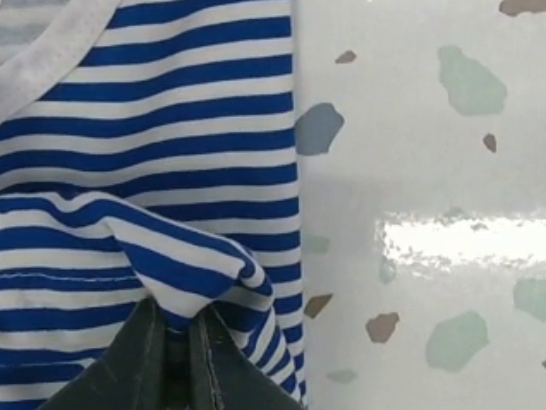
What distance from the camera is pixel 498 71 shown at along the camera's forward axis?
0.19 metres

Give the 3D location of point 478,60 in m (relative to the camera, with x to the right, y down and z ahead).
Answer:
(0.053, -0.037, 0.185)

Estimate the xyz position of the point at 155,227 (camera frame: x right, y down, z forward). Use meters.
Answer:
(-0.026, 0.005, 0.149)

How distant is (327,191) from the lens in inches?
7.69

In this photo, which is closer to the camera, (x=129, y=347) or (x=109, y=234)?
(x=129, y=347)

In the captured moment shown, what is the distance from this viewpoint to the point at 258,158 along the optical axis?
0.594 feet

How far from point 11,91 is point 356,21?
0.09m

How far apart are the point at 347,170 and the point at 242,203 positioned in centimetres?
3.2

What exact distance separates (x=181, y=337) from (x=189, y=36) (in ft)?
0.26

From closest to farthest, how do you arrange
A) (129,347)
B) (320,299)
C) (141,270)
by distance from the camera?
(129,347), (141,270), (320,299)

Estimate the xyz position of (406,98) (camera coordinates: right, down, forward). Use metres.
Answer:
(0.035, -0.028, 0.188)

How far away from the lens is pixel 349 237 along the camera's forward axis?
0.20 meters

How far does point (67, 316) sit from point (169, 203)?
0.05 m

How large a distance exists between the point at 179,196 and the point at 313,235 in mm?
42

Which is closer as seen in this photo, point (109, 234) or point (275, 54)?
point (109, 234)

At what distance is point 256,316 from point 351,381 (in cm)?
7.0

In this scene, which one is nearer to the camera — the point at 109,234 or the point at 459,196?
the point at 109,234

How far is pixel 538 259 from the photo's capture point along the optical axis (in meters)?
0.20

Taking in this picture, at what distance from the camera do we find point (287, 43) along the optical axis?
0.18 m

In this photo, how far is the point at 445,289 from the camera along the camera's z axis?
20.3cm

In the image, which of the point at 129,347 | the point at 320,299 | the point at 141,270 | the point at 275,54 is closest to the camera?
the point at 129,347

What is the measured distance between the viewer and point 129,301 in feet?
0.49

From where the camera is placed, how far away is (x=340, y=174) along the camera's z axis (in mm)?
194
